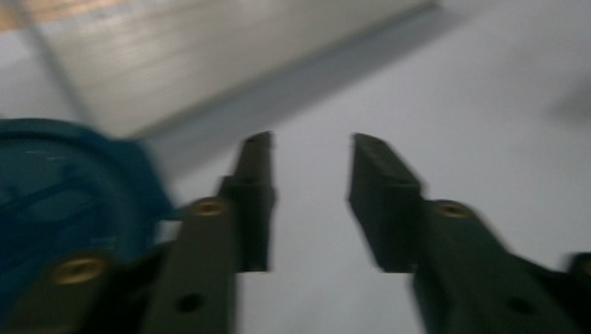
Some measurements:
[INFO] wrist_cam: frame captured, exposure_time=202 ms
(1) Order pixel (17, 201) and pixel (487, 201) by distance to the camera: which is closest?
Solution: Pixel (17, 201)
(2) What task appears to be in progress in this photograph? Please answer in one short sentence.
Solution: The task is unclear, although the open gripper is positioned over a pale surface.
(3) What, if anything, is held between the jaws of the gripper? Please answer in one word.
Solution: Nothing
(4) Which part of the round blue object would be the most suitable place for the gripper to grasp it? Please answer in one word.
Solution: Rim
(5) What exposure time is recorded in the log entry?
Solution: 202 ms
